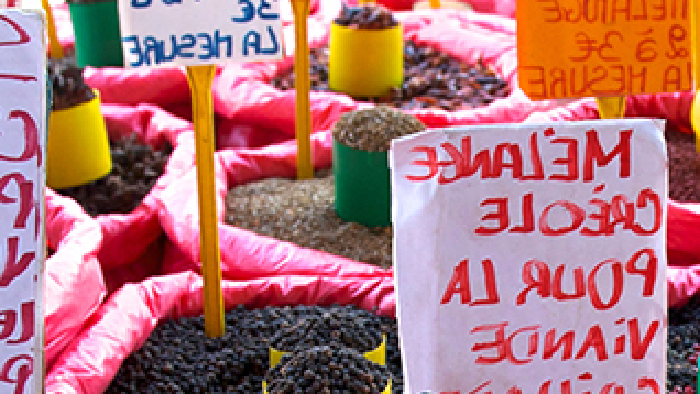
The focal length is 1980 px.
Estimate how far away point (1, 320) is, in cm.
112.8
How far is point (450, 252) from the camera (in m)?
1.280
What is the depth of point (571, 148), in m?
1.285
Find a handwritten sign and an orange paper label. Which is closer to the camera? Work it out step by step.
Handwritten sign: pixel (538, 322), depth ≈ 130.9 cm
Orange paper label: pixel (604, 20), depth ≈ 163.2 cm
Compare the depths: 130.9 < 163.2
Answer: handwritten sign
